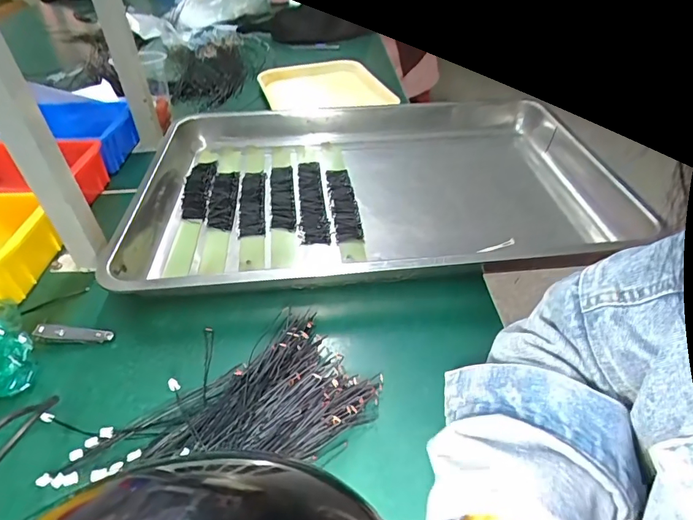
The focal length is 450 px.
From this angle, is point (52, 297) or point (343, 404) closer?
point (343, 404)

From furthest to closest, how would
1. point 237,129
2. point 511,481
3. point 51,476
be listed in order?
point 237,129 > point 51,476 > point 511,481

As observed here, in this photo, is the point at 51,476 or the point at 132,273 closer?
the point at 51,476

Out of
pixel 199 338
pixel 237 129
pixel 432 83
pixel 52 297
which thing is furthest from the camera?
pixel 432 83

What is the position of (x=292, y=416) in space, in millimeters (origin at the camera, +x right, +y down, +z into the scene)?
(-42, 121, 349)

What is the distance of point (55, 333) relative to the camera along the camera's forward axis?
1.443 ft

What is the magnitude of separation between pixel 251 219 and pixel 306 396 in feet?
0.918

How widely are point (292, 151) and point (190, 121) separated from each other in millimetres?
162

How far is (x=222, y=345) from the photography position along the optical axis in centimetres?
43.7

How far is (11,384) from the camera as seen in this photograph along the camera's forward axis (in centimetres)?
39.6

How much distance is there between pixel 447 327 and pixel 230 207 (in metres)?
0.312

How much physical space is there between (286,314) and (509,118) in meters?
0.516

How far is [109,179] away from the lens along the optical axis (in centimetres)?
66.5

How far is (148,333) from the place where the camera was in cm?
45.5

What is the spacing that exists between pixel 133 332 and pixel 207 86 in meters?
0.604

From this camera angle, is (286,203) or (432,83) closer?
(286,203)

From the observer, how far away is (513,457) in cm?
25.9

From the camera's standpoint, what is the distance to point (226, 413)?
1.149 feet

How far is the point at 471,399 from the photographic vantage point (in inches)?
12.98

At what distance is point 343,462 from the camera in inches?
13.52

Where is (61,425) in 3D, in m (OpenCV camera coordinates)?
(-0.240, 0.140, 0.379)

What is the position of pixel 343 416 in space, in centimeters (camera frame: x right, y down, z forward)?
(-0.3, 12.4, 35.8)
